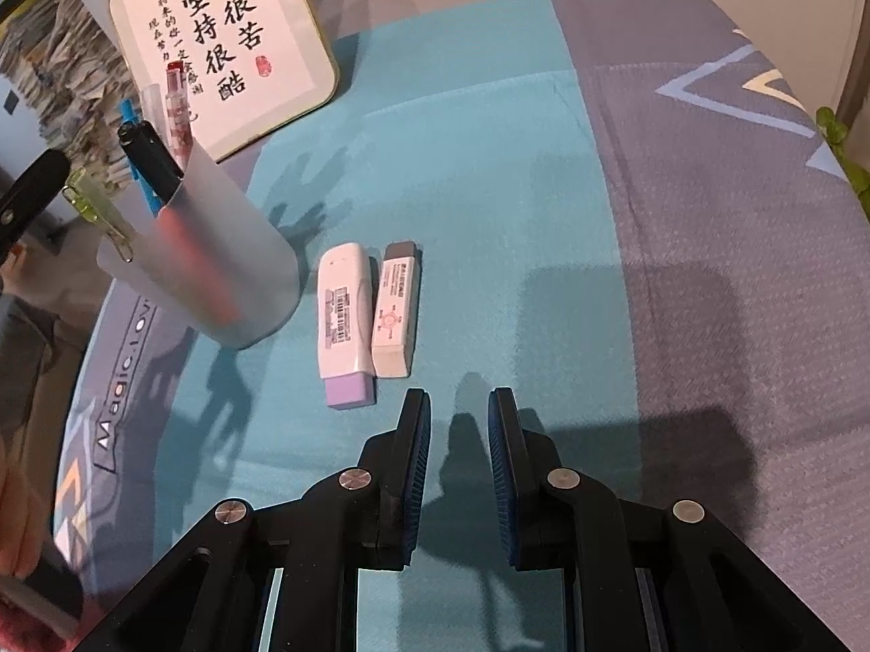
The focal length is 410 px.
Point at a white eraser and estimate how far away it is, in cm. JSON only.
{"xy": [395, 315], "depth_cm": 17.7}
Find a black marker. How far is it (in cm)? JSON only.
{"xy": [151, 158], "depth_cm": 11.4}
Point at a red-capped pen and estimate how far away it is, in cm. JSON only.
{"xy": [174, 105], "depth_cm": 13.3}
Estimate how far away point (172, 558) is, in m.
0.049
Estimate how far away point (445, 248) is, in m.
0.201
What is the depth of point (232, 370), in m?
0.201
